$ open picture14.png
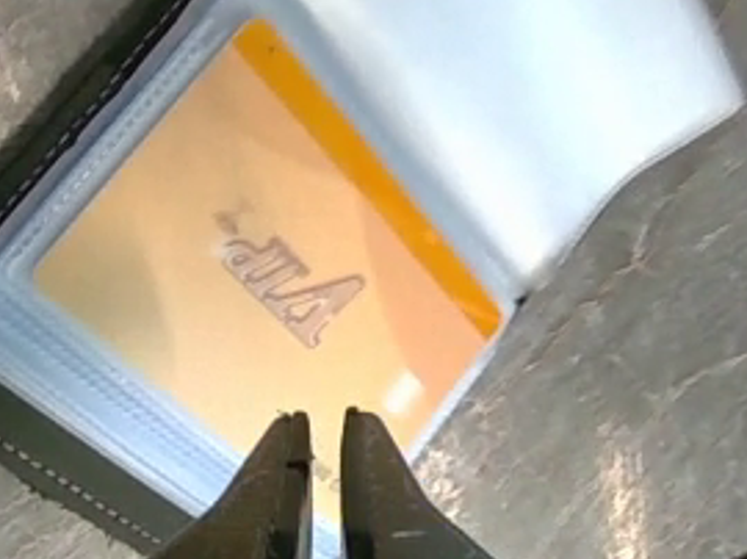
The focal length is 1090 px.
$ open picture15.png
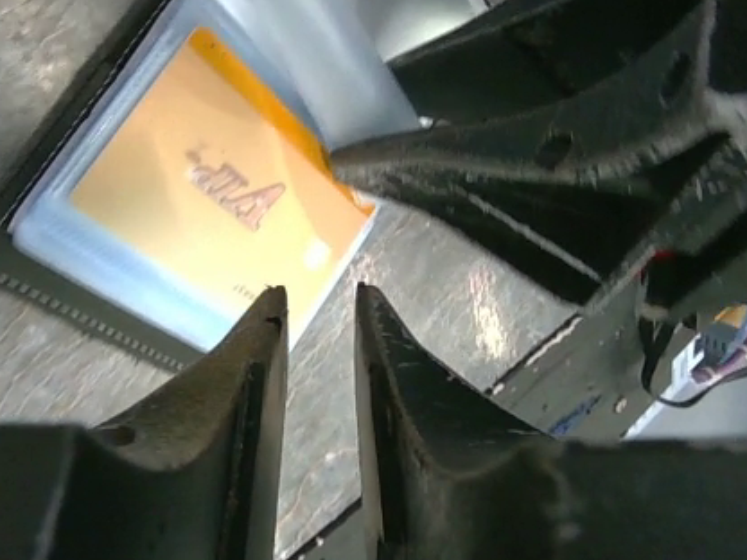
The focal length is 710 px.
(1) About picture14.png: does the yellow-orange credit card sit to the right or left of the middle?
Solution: left
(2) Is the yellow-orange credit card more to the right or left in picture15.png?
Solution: left
